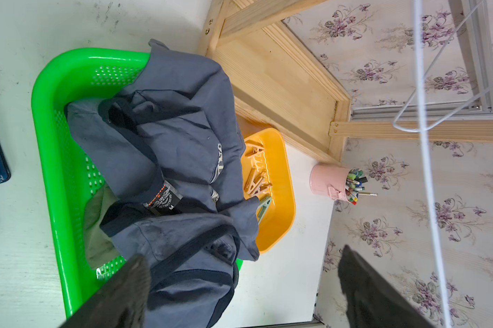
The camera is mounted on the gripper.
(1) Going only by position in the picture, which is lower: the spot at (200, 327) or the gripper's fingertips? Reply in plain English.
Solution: The spot at (200, 327) is lower in the picture.
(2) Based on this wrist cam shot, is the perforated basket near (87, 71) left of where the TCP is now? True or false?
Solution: true
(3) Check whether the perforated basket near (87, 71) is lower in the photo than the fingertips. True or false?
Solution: False.
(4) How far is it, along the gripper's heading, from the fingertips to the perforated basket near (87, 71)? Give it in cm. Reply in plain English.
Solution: The forward offset of the perforated basket near (87, 71) from the gripper's fingertips along the tool axis is 23.3 centimetres.
